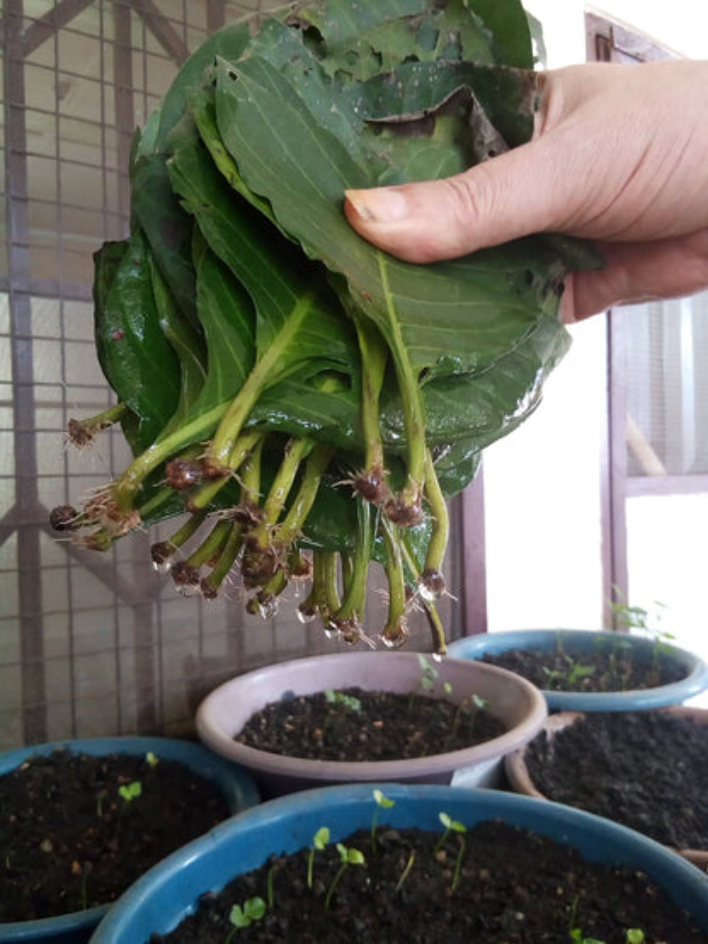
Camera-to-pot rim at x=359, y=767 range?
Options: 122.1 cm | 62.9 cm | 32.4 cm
62.9 cm
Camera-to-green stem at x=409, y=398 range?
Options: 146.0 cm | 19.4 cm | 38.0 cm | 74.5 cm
38.0 cm
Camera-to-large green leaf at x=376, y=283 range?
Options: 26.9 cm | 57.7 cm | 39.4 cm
39.4 cm
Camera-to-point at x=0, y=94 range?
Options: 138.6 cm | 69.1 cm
69.1 cm
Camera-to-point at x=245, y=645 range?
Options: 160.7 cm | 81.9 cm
81.9 cm
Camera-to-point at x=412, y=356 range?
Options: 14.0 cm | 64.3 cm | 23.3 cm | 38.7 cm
38.7 cm
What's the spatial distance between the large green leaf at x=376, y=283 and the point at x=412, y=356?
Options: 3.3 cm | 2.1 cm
3.3 cm
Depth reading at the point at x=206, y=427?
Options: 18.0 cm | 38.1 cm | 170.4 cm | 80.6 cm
38.1 cm
